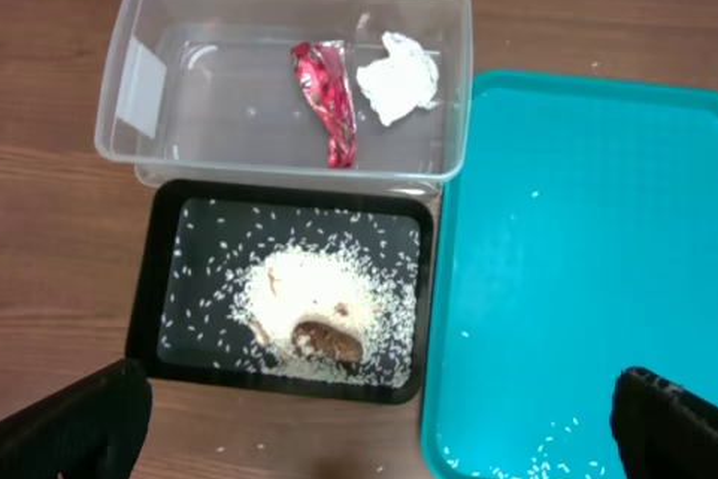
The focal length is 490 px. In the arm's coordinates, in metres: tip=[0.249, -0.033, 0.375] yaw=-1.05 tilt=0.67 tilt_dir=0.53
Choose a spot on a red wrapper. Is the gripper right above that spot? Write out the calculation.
Red wrapper: at (317, 55)
Spot straight below the gripper: (383, 334)
Error right in the picture ≈ -0.070 m
Error up in the picture ≈ 0.276 m
Picture right, in the arm's axes = (cos(yaw), sin(yaw)) = (cos(-1.05), sin(-1.05)) = (0.498, -0.867)
Picture up, in the arm's axes = (-sin(yaw), cos(yaw)) = (0.867, 0.498)
Move = error right × picture right + error up × picture up = -0.070 × (0.498, -0.867) + 0.276 × (0.867, 0.498) = (0.204, 0.198) m
Goal = tip + move = (0.249, -0.033) + (0.204, 0.198) = (0.453, 0.165) m
Distance to move = √(0.204² + 0.198²) = 0.284 m
Lined up (within 0.02 m)? 0.284 ≥ 0.02, so no
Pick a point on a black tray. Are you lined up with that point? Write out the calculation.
Black tray: at (181, 191)
Spot straight below the gripper: (383, 334)
Error right in the picture ≈ -0.201 m
Error up in the picture ≈ 0.135 m
Picture right, in the arm's axes = (cos(yaw), sin(yaw)) = (cos(-1.05), sin(-1.05)) = (0.498, -0.867)
Picture up, in the arm's axes = (-sin(yaw), cos(yaw)) = (0.867, 0.498)
Move = error right × picture right + error up × picture up = -0.201 × (0.498, -0.867) + 0.135 × (0.867, 0.498) = (0.017, 0.241) m
Goal = tip + move = (0.249, -0.033) + (0.017, 0.241) = (0.266, 0.208) m
Distance to move = √(0.017² + 0.241²) = 0.242 m
Lined up (within 0.02 m)? 0.242 ≥ 0.02, so no
